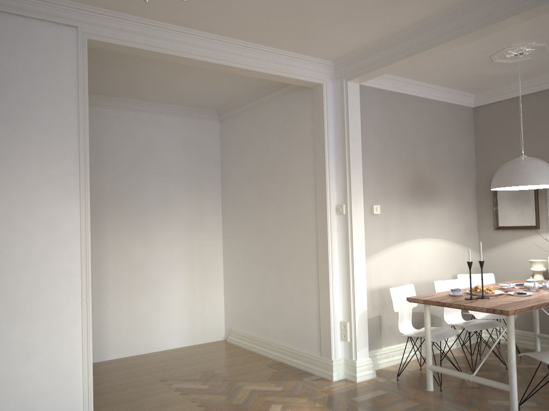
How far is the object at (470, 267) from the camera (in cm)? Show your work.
Edges: (470, 249), (467, 299)
Physical size ≈ 38.6 cm
Size in pixels = sqrt((470 - 467)^2 + (299 - 249)^2) = 50 px
Focal length ≈ 480 px
Depth = focal length * physical size / size in pixels = 480 * 38.6 / 50 = 370.6 cm
